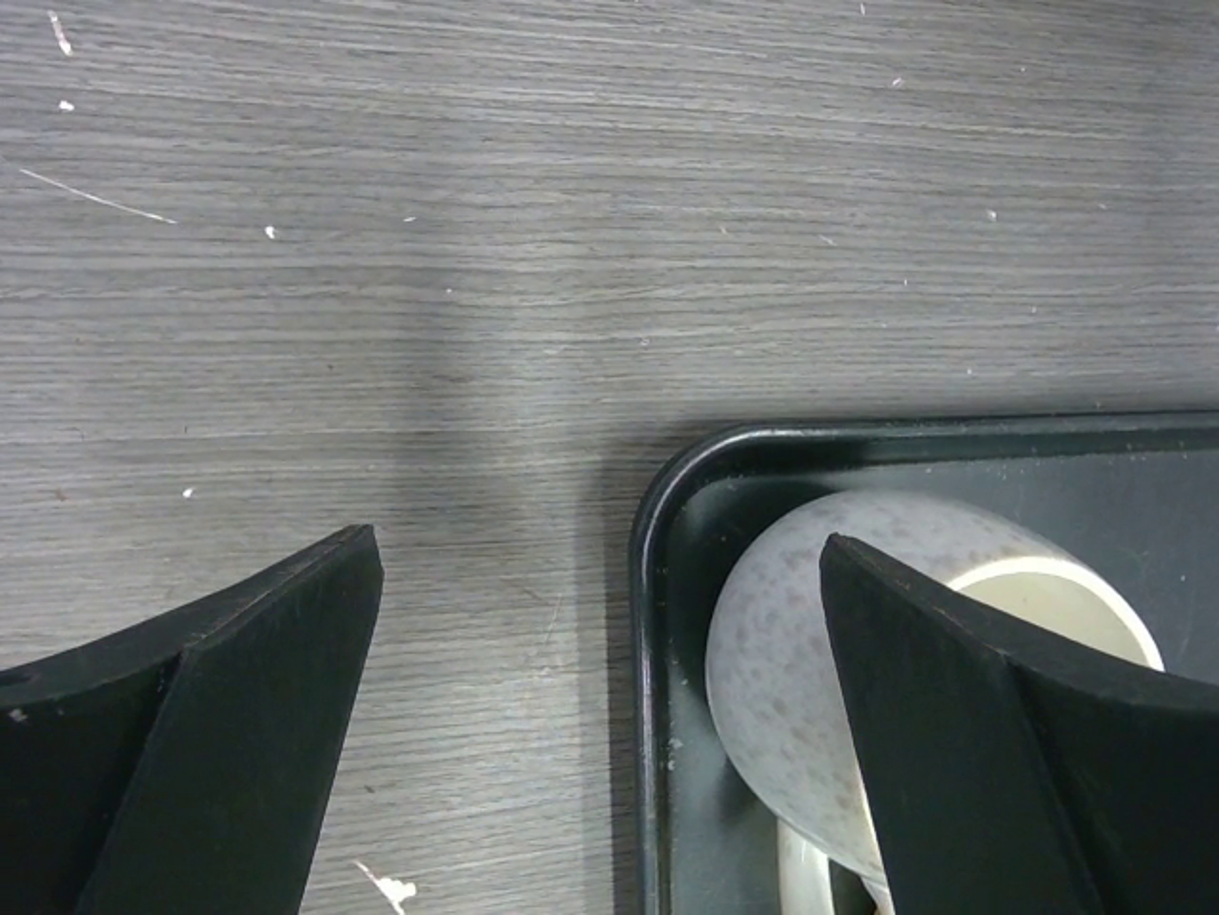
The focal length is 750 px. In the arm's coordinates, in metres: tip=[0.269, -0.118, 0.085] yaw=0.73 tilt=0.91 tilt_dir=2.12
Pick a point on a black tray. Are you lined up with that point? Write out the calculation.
Black tray: pixel (1119, 487)
Spot straight below the gripper: (544, 518)
Error right in the image ≈ 0.204 m
Error up in the image ≈ 0.011 m
Image right, in the arm's axes = (cos(yaw), sin(yaw)) = (cos(0.73), sin(0.73)) = (0.745, 0.667)
Image up, in the arm's axes = (-sin(yaw), cos(yaw)) = (-0.667, 0.745)
Move = error right * image right + error up * image up = 0.204 * (0.745, 0.667) + 0.011 * (-0.667, 0.745) = (0.145, 0.144) m
Goal = tip + move = (0.269, -0.118) + (0.145, 0.144) = (0.414, 0.026) m
Distance to move = sqrt(0.145^2 + 0.144^2) = 0.204 m
Lined up (within 0.02 m)? 0.204 >= 0.02, so no
